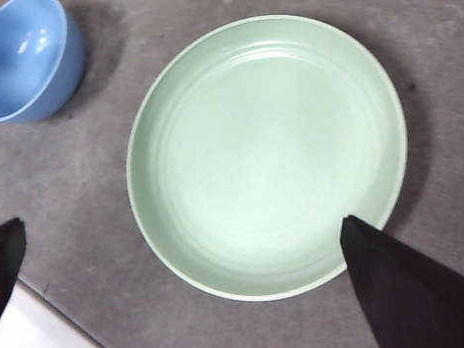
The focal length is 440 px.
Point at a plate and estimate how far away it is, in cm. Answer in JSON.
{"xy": [264, 150], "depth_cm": 32.1}
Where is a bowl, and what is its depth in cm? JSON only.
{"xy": [24, 56], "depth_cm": 48.5}
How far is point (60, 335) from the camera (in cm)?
36.5
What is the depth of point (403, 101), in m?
0.291
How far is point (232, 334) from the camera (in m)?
0.298
